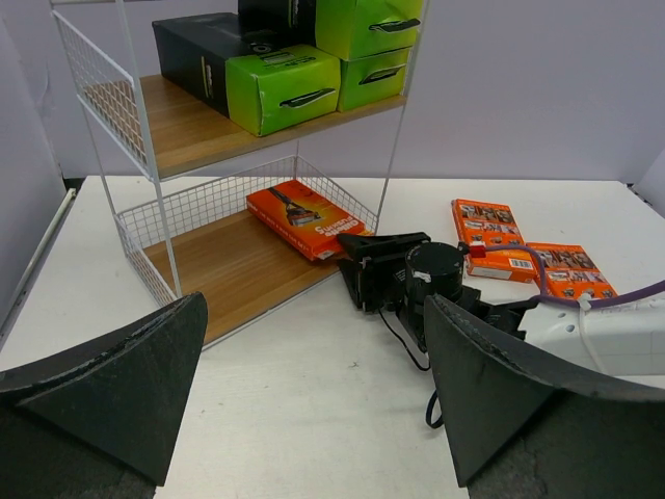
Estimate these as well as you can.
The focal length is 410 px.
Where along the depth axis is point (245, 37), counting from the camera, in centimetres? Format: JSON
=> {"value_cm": 40.1}
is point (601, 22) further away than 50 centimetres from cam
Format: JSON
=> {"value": true}
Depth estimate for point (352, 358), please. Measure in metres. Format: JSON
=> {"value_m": 0.498}
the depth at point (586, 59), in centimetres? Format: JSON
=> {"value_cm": 69.8}
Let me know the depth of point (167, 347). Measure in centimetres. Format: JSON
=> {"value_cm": 11.3}
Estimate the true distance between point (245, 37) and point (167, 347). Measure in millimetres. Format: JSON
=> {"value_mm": 377}
